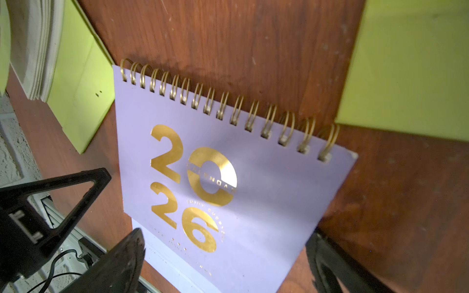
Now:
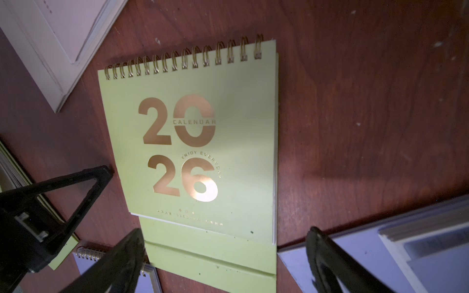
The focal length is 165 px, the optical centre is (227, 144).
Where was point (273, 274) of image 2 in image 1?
out of view
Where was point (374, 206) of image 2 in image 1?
out of view
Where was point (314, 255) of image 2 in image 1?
on the gripper
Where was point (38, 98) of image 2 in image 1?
out of view
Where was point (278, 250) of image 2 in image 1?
out of view
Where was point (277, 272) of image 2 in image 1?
out of view
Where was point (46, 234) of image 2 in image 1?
moved
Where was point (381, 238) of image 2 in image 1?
out of view
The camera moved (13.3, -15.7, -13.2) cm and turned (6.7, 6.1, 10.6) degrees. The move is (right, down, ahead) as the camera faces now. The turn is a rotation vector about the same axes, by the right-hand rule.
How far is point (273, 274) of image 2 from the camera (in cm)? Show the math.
In image 1: out of view, so can't triangulate
Depth: about 15.3 cm
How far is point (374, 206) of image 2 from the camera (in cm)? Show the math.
In image 1: out of view, so can't triangulate
Depth: about 11.4 cm
